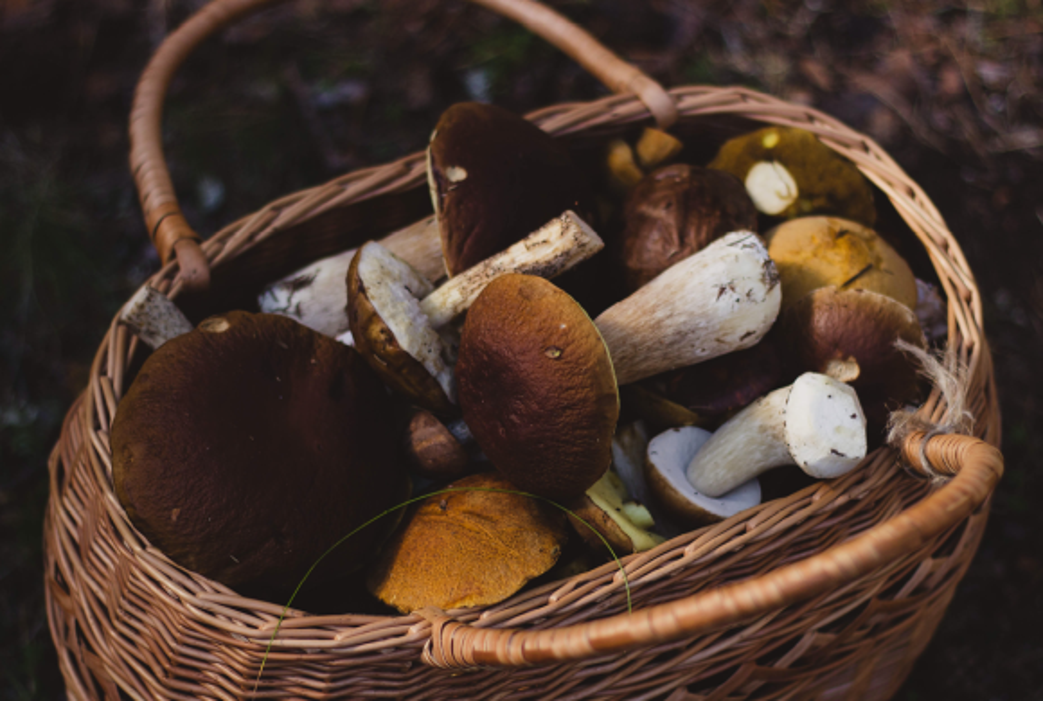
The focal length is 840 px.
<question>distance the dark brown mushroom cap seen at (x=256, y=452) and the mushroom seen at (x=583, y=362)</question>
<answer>about 14.0 cm</answer>
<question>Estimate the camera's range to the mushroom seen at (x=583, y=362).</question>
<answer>about 30.7 cm</answer>
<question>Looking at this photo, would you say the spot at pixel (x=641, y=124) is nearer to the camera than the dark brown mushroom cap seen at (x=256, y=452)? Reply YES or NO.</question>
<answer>NO</answer>
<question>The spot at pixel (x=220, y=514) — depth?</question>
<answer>about 32.6 cm</answer>
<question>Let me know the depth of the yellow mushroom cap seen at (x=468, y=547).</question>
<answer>about 33.4 cm</answer>
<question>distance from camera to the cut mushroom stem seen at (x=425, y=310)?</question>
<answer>about 38.1 cm</answer>
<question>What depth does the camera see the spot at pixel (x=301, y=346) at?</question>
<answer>about 37.6 cm</answer>
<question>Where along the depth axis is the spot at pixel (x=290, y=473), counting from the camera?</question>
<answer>about 34.5 cm</answer>
